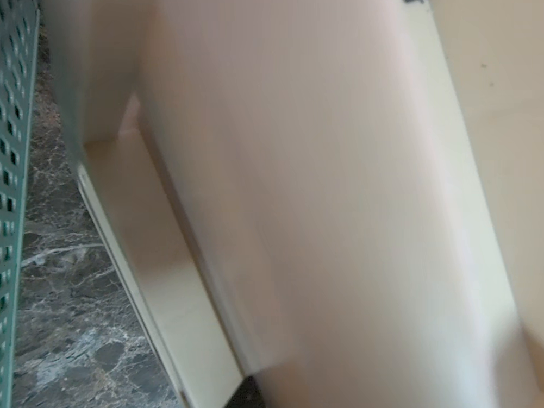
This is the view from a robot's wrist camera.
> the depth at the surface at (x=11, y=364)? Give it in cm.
Roughly 25.3 cm.
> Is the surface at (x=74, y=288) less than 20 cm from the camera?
Nope.
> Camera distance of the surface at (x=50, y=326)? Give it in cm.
Roughly 26.6 cm.
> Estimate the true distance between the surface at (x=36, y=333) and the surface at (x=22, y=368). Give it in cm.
Roughly 1.9 cm.
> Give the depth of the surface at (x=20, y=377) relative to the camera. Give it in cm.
Roughly 25.9 cm.
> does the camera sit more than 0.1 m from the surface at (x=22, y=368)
Yep.
